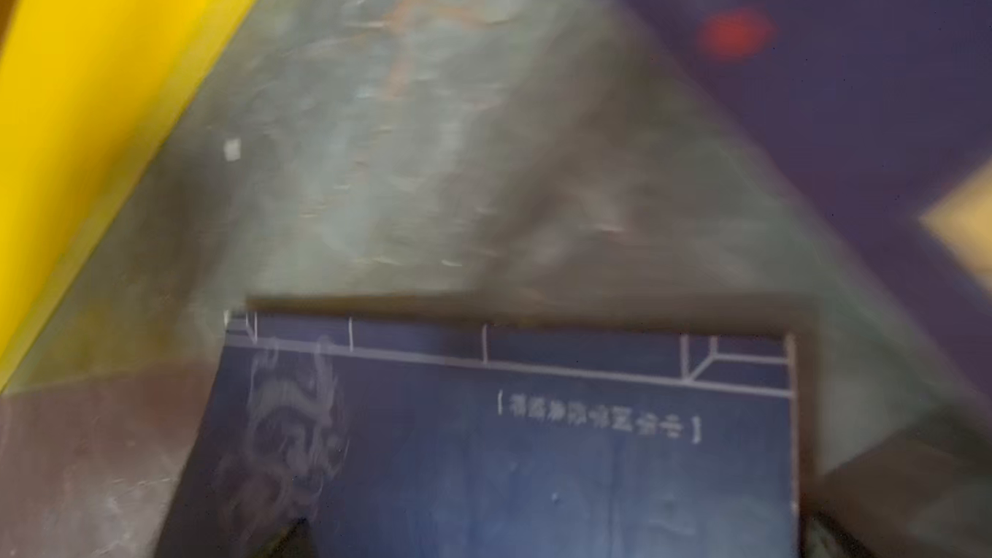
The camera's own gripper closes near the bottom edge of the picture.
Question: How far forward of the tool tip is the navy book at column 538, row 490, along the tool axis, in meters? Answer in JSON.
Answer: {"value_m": 0.018}

